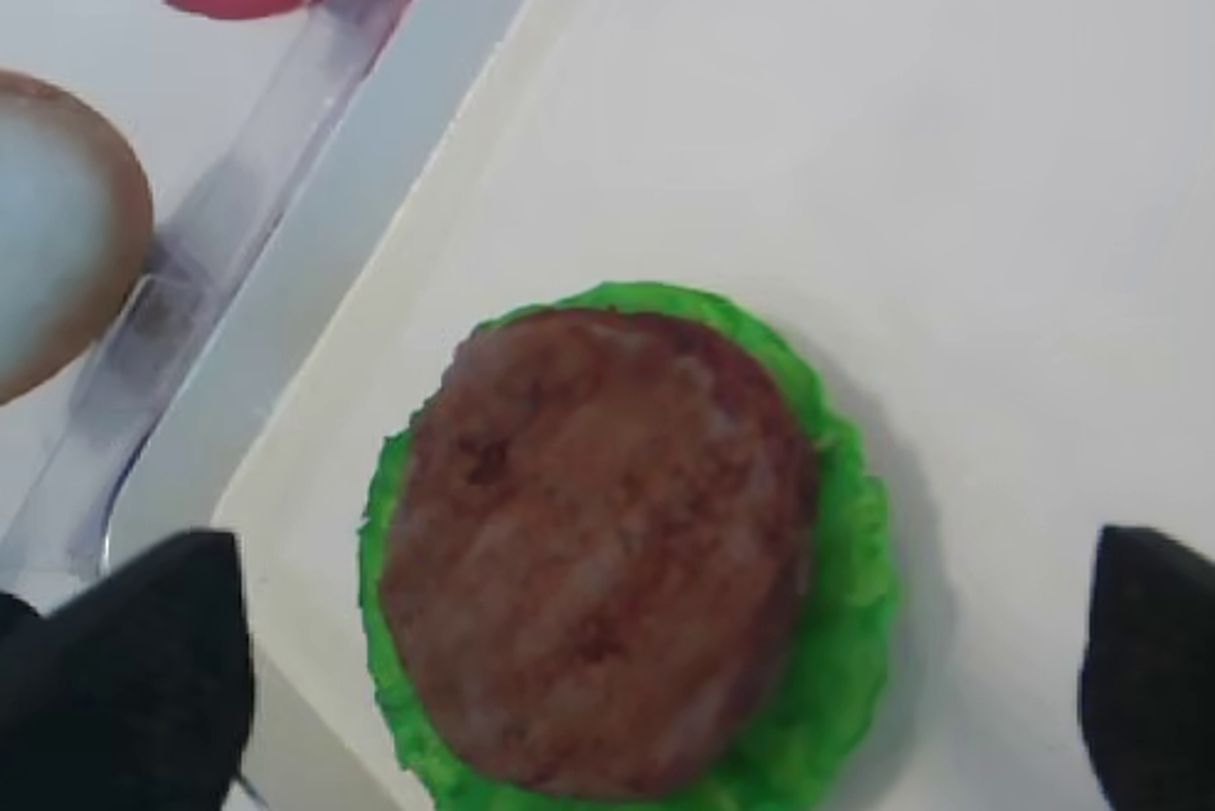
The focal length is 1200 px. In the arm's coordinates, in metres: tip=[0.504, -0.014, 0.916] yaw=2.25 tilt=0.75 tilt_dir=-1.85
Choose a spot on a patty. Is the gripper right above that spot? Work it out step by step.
Patty: at (600, 568)
Where the gripper would land: (968, 613)
Error right in the image ≈ -0.049 m
Error up in the image ≈ 0.008 m
Image right, in the arm's axes = (cos(yaw), sin(yaw)) = (cos(2.25), sin(2.25)) = (-0.628, 0.778)
Image up, in the arm's axes = (-sin(yaw), cos(yaw)) = (-0.778, -0.628)
Move = error right * image right + error up * image up = -0.049 * (-0.628, 0.778) + 0.008 * (-0.778, -0.628) = (0.025, -0.043) m
New position = tip + move = (0.504, -0.014) + (0.025, -0.043) = (0.529, -0.057) m
Distance to move = sqrt(0.025^2 + (-0.043)^2) = 0.050 m
Lined up (within 0.02 m)? 0.050 >= 0.02, so no
